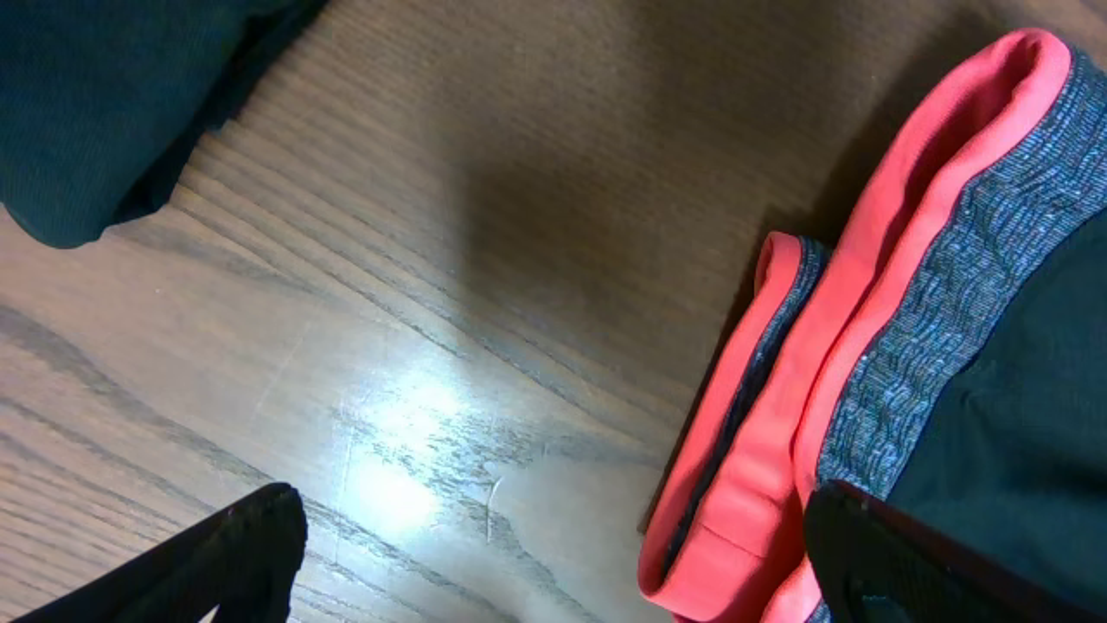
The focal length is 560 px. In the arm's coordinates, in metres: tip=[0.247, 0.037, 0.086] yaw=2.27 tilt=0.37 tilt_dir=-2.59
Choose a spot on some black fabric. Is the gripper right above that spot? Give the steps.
Black fabric: pixel (128, 71)
Spot straight below the gripper: (538, 382)
Error right in the picture ≈ -0.107 m
Error up in the picture ≈ 0.089 m
Picture right, in the arm's axes = (cos(yaw), sin(yaw)) = (cos(2.27), sin(2.27)) = (-0.644, 0.765)
Picture up, in the arm's axes = (-sin(yaw), cos(yaw)) = (-0.765, -0.644)
Move = error right × picture right + error up × picture up = -0.107 × (-0.644, 0.765) + 0.089 × (-0.765, -0.644) = (0.001, -0.139) m
Goal = tip + move = (0.247, 0.037) + (0.001, -0.139) = (0.248, -0.102) m
Distance to move = √(0.001² + (-0.139)²) = 0.139 m
Lined up (within 0.02 m)? 0.139 ≥ 0.02, so no
